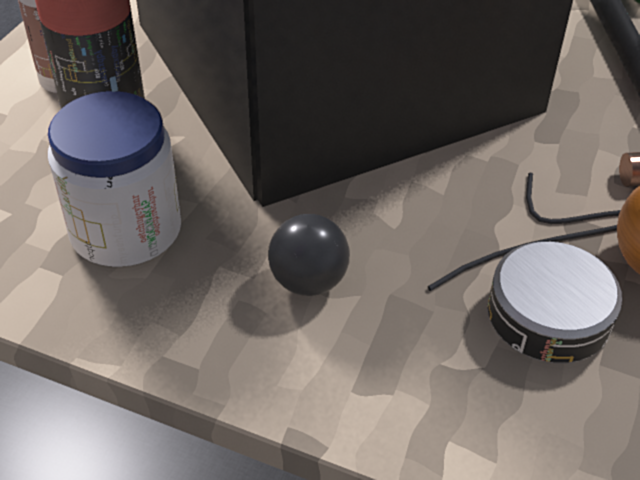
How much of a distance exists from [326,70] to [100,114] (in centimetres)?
15.8

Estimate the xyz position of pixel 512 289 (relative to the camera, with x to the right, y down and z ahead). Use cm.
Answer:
(12.7, 3.3, 61.7)

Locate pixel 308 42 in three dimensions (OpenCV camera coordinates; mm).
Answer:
(-8, -133, 628)

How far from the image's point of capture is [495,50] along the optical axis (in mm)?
719

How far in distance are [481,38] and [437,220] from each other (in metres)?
0.14

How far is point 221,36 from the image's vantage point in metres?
0.66

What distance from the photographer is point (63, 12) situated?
25.72 inches

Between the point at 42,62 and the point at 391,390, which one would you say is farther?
the point at 42,62

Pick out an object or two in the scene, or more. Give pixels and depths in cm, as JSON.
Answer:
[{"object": "can", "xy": [553, 302], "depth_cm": 61.0}, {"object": "ball", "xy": [308, 254], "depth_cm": 61.6}]

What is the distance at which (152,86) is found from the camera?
0.82 m

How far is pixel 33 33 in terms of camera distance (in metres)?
0.77

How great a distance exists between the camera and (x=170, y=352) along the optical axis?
62.1 cm

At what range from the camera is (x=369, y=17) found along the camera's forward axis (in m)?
0.64

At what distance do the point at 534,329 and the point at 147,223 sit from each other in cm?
27.0

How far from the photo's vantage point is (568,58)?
2.808 feet

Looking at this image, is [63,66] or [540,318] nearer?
[540,318]

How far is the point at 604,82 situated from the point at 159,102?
394mm

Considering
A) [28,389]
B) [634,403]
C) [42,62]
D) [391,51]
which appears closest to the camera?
[634,403]
